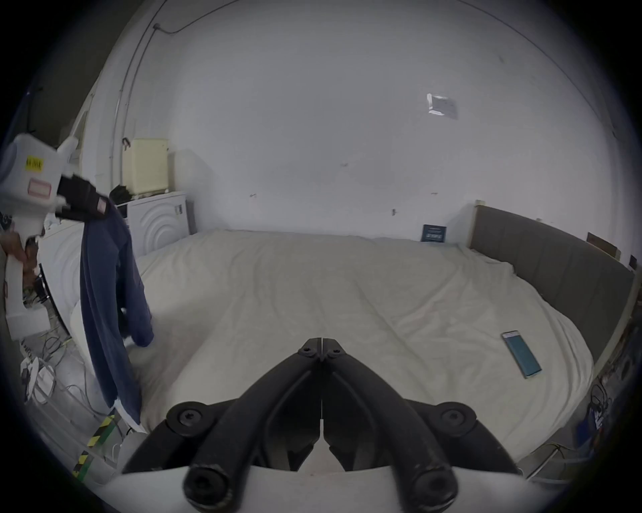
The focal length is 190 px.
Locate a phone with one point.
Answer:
[521,353]

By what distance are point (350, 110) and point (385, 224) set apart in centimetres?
79.8

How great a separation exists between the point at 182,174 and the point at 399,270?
185.0cm

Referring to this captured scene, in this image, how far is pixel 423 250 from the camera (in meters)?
0.954

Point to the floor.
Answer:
[75, 378]

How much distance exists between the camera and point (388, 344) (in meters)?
0.379

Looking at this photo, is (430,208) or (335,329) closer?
(335,329)

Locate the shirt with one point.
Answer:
(108, 296)

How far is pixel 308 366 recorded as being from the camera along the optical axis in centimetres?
8.0

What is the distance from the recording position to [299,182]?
1199 mm

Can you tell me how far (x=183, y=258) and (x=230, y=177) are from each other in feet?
2.541

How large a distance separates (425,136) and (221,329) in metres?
1.431

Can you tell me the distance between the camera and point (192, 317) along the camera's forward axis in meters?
0.423

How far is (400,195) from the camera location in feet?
3.672

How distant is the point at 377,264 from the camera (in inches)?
30.41

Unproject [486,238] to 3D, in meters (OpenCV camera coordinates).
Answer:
(0.974, -0.109, 0.840)

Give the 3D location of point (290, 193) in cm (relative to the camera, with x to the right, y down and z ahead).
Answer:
(-20.7, -42.9, 123.4)

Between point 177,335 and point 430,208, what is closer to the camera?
point 177,335

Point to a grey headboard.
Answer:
(542, 264)

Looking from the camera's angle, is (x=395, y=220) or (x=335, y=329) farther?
(x=395, y=220)

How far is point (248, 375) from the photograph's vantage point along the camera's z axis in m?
0.297
